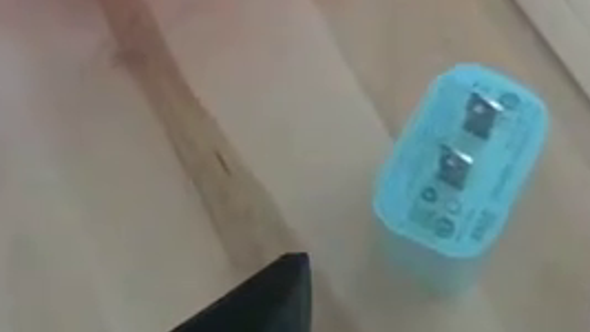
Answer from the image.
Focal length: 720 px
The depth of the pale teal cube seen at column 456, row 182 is 15 cm.
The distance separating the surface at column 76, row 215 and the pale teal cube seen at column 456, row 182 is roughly 11 cm.
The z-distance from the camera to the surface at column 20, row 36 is 23 cm.
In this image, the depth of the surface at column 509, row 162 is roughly 15 cm.
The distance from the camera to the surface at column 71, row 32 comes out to 23 cm.
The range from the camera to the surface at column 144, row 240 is 20 cm.
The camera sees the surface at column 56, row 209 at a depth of 21 cm.
